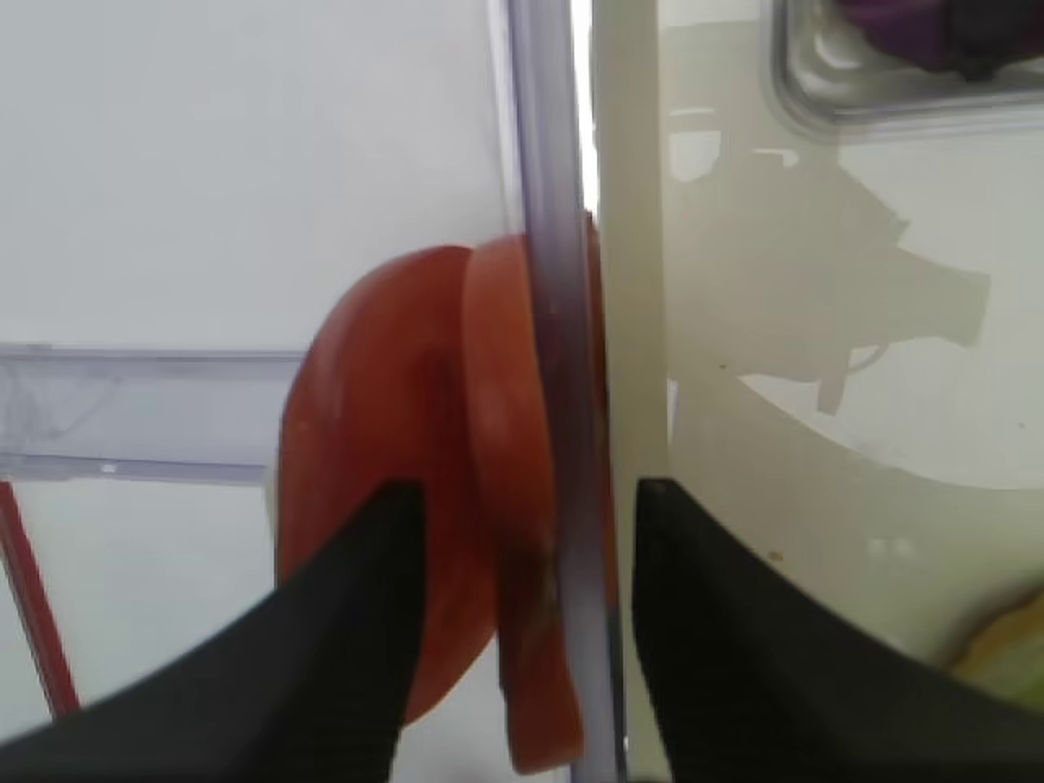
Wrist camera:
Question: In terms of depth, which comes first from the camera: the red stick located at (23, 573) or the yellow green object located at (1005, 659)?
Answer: yellow green object

